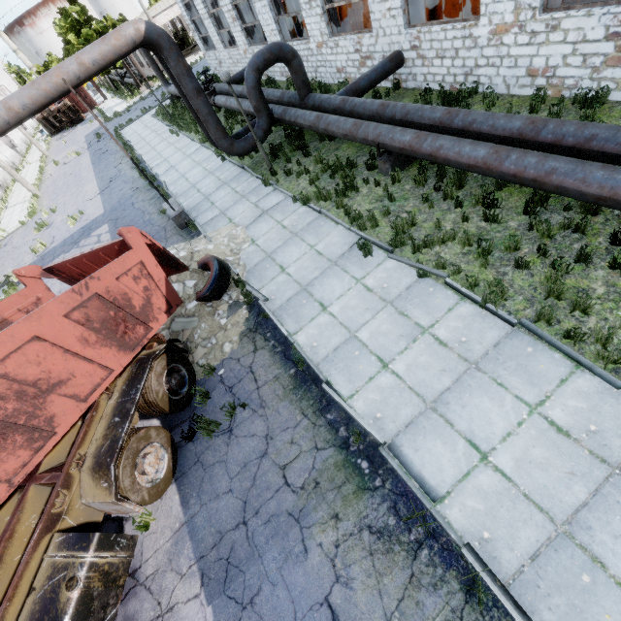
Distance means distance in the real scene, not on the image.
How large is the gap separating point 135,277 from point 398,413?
5.34 m

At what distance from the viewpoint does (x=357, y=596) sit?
4.00 metres

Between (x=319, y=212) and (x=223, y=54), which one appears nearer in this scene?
(x=319, y=212)

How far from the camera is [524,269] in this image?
580 centimetres

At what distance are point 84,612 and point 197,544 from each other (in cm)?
155

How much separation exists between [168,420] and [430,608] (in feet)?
18.4

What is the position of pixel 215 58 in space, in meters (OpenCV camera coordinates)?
(-7.62, -20.27, 25.00)

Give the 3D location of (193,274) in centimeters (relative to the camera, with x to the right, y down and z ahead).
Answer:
(-324, -101, 859)

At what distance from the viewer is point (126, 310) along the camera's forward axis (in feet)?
17.9

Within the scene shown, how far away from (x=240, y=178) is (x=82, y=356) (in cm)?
1039

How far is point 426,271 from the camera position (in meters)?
6.35

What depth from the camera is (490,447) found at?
4398 mm

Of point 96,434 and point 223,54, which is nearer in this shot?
point 96,434

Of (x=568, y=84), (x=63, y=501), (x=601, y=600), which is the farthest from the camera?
(x=568, y=84)

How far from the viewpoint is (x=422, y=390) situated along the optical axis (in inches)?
205

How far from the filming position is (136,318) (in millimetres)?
5660

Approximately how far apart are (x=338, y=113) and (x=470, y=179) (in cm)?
559

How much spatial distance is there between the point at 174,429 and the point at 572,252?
28.0 feet

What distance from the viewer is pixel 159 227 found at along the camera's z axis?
512 inches

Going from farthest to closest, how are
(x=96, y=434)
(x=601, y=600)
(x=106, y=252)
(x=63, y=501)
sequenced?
(x=106, y=252), (x=96, y=434), (x=63, y=501), (x=601, y=600)

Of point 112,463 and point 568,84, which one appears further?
point 568,84

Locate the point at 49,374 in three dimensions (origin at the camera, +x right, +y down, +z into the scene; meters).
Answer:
(-3.49, 0.85, 4.14)

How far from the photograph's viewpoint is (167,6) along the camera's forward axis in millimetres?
36688
